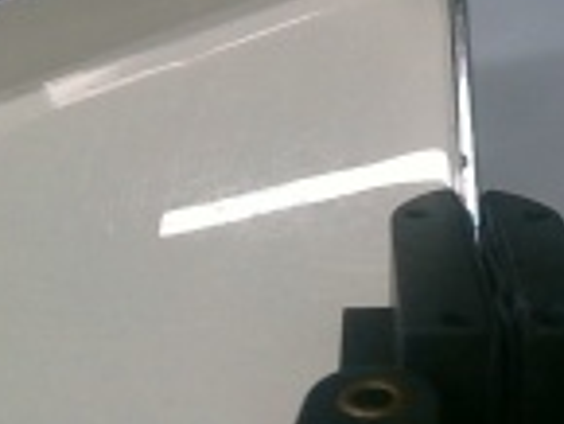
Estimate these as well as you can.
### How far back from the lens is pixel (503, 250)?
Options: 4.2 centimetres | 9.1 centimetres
9.1 centimetres

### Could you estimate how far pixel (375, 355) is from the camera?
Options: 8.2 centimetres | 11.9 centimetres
8.2 centimetres

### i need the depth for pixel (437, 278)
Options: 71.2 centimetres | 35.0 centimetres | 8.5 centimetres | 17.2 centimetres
8.5 centimetres

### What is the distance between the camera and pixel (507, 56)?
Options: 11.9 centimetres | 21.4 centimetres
21.4 centimetres

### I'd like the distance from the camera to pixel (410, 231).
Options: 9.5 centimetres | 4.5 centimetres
9.5 centimetres

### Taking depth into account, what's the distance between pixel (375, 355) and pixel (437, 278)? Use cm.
1.0 centimetres

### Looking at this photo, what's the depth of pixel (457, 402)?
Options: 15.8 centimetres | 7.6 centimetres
7.6 centimetres

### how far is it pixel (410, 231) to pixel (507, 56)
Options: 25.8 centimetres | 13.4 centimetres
13.4 centimetres

